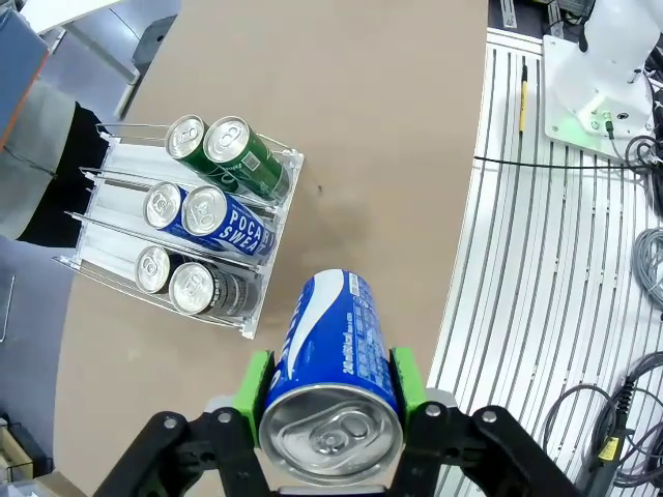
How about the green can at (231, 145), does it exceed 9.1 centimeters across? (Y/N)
N
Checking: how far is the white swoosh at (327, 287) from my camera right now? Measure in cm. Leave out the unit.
18.2
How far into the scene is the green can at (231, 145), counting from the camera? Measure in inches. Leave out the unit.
13.8
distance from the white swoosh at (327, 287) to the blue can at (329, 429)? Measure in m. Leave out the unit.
0.080
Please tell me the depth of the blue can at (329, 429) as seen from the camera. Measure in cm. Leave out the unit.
11.3
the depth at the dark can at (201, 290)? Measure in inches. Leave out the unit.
13.7
